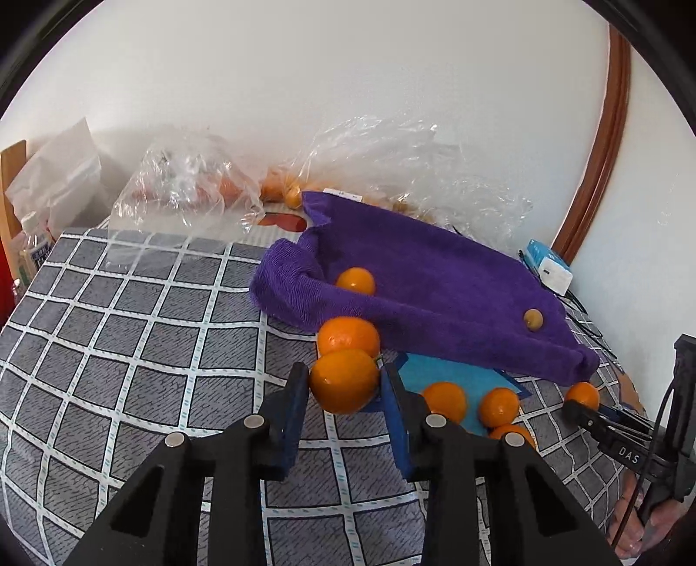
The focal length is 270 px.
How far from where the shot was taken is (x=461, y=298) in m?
0.281

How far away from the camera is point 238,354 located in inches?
6.06

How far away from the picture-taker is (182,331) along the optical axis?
158 mm

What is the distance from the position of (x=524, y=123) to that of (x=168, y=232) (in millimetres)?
653

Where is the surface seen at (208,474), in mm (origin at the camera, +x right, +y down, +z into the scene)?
(-42, 53, 62)

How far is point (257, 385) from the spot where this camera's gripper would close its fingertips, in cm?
5.2

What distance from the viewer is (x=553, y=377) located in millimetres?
215

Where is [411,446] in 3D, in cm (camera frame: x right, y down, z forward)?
(2.0, 4.2, 6.9)

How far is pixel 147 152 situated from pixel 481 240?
51.9cm

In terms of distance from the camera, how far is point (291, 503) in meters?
0.099

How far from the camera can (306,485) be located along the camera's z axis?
0.357 ft

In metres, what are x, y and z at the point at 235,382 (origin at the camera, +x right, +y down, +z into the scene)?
(-0.062, 0.045, 0.139)

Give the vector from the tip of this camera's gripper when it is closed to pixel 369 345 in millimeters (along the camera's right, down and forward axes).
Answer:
(15, -10, 25)

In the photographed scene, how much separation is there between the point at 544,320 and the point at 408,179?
30.6 cm

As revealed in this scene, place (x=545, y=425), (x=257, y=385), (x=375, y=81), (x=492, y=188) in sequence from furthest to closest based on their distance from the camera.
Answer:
(x=492, y=188) > (x=375, y=81) > (x=545, y=425) > (x=257, y=385)

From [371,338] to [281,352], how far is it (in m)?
0.060

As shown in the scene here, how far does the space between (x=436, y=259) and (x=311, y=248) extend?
0.199 m

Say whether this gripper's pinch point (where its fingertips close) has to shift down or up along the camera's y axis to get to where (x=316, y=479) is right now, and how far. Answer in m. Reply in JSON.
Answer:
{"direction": "down", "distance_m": 0.053}

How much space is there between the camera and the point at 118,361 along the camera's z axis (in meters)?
0.121

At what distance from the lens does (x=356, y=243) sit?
1.016ft

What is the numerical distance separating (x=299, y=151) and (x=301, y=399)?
1.376 feet

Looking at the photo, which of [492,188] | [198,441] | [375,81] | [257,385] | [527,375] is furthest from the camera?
[492,188]

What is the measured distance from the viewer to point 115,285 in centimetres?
16.1

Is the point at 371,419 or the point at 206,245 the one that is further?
the point at 206,245

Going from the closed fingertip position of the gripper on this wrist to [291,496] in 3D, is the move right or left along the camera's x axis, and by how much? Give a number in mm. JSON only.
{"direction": "left", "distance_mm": 25}

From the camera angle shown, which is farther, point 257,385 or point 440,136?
point 440,136

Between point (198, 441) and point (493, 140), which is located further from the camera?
point (493, 140)
